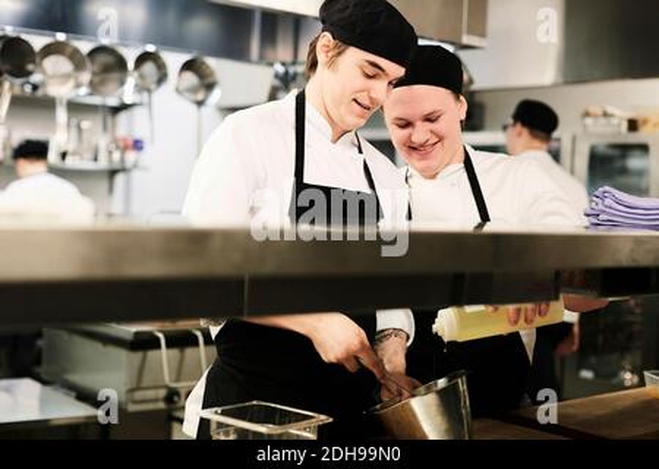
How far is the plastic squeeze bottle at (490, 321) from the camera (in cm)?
184.3
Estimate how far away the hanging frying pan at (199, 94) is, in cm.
307.8
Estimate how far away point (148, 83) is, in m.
3.232
